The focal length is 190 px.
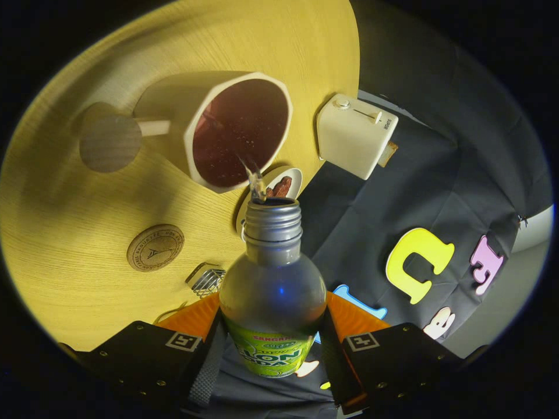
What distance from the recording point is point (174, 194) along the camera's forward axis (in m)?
0.204

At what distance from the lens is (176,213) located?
0.736 ft

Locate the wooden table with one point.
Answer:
(74,203)

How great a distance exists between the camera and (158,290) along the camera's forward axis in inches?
10.11

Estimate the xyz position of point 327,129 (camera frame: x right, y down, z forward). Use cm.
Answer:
(10.1, -19.4, 36.2)

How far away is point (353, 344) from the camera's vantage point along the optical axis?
6.0 centimetres

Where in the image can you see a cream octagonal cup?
(240, 134)

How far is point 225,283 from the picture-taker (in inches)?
3.91

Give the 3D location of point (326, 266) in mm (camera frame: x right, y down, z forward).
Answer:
(173, 241, 659)

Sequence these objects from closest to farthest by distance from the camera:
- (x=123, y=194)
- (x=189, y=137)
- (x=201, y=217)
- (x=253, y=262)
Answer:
(x=189, y=137), (x=253, y=262), (x=123, y=194), (x=201, y=217)

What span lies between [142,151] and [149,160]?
0.051ft

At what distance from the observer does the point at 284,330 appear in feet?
0.271

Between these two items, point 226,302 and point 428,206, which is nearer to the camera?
point 226,302

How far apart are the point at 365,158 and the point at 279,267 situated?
40.0 centimetres

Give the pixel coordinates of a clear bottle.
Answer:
[272, 290]

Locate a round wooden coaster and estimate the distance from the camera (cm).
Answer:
[155, 248], 21.1 cm

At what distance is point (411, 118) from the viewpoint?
0.666 m

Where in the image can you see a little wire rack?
[206, 280]

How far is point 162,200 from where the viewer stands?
19.2cm

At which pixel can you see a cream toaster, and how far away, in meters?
(353,135), 0.332 meters

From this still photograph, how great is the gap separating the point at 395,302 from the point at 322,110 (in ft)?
2.651

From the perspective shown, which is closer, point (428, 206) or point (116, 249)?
point (116, 249)

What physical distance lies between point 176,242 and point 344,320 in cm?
24.7
